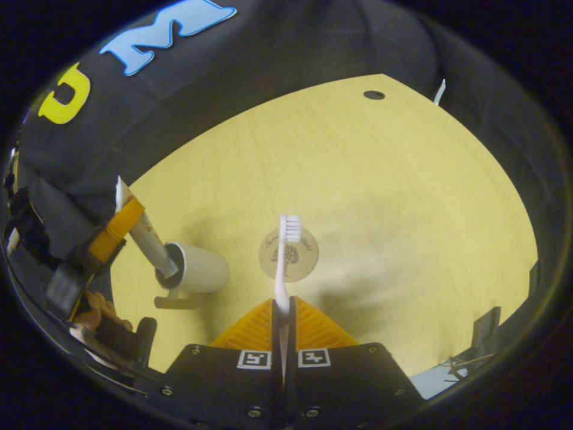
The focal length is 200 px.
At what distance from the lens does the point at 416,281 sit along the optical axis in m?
0.205

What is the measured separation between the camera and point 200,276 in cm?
23.9

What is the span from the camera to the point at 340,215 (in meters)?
0.286

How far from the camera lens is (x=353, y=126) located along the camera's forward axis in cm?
35.2

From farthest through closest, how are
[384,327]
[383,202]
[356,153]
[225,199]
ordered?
[225,199] > [356,153] > [383,202] > [384,327]

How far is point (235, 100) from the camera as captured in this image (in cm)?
47.9

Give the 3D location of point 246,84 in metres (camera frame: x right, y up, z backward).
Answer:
(-0.117, 0.438, -0.432)

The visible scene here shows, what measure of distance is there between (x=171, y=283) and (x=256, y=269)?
0.456ft

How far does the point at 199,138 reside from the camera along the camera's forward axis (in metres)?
0.554

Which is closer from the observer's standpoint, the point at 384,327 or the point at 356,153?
the point at 384,327

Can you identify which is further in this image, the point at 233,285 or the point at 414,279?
the point at 233,285

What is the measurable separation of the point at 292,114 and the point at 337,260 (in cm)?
41.2

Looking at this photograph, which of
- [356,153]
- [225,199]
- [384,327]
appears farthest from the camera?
[225,199]

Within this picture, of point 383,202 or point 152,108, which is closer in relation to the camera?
point 383,202

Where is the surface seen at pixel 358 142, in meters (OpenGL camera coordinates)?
(0.140, 0.161, -0.330)

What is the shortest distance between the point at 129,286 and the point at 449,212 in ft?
2.597

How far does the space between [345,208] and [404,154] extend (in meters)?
0.167

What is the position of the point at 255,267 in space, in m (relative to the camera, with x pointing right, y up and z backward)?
(-0.051, -0.096, -0.296)

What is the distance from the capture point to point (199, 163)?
0.480 meters

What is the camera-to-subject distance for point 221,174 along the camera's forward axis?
0.422 meters

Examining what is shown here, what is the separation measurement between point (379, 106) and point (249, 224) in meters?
0.430

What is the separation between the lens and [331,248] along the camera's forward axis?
0.886 feet

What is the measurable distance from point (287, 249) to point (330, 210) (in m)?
0.097
